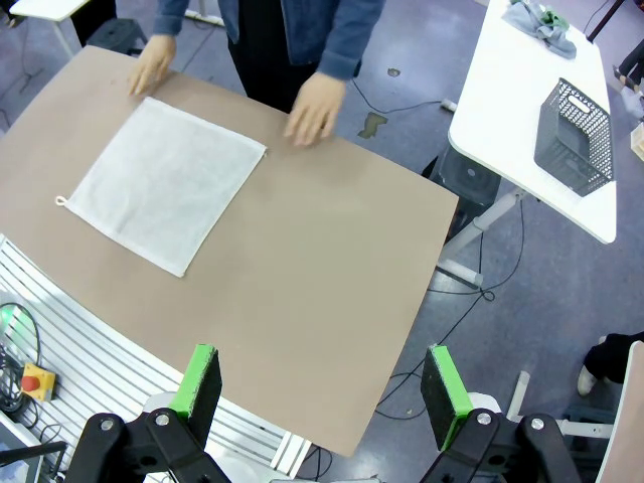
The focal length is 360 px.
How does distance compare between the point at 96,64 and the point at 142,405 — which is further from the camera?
the point at 96,64

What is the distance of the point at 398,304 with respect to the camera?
69.0 cm

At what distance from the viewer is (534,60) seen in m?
1.03

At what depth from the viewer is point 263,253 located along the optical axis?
0.70 m

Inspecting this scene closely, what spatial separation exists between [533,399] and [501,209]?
1.09 meters

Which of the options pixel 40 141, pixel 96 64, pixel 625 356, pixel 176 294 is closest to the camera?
pixel 176 294

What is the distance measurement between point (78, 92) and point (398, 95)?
5.658ft

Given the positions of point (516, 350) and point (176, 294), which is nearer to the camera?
point (176, 294)

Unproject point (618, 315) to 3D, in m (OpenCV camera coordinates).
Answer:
(1.805, 0.403, 1.678)

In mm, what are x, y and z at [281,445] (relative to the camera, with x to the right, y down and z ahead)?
(-90, 420, 702)

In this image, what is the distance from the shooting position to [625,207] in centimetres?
195.5

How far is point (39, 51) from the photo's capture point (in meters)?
1.93

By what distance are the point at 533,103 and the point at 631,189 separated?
2000mm

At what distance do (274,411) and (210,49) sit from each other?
2.19 metres

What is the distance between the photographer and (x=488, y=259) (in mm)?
1726

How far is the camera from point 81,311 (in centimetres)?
74.0

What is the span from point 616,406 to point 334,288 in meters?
2.11

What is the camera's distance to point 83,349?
71.3 centimetres

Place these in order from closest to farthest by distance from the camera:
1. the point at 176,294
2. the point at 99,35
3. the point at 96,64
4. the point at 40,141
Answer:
the point at 176,294 → the point at 40,141 → the point at 96,64 → the point at 99,35

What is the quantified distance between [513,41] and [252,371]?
1.34m

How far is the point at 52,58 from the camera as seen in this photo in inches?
75.02

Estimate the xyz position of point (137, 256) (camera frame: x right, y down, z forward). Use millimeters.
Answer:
(-373, 13, 666)
